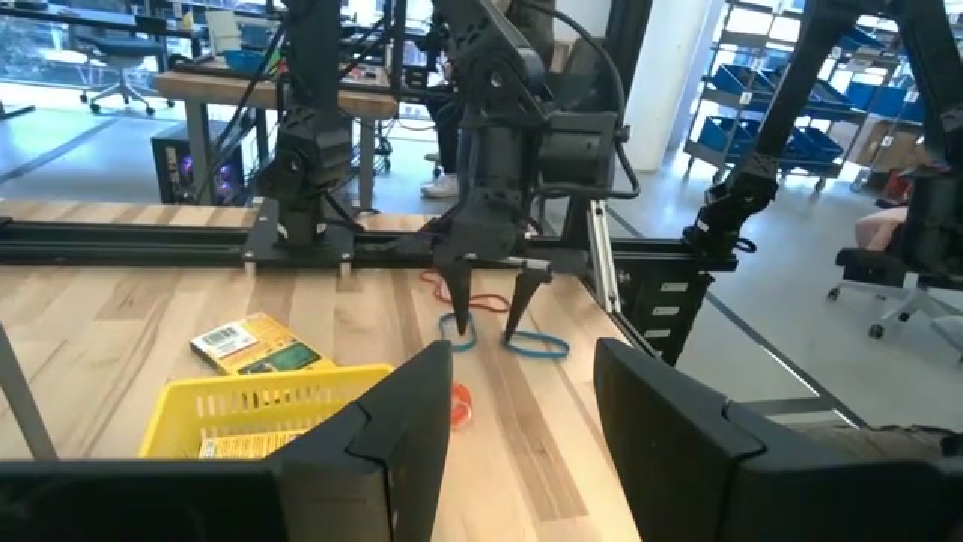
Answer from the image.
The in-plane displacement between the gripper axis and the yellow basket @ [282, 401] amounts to 15.6 cm to the left and 14.8 cm down.
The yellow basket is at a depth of 34.8 cm.
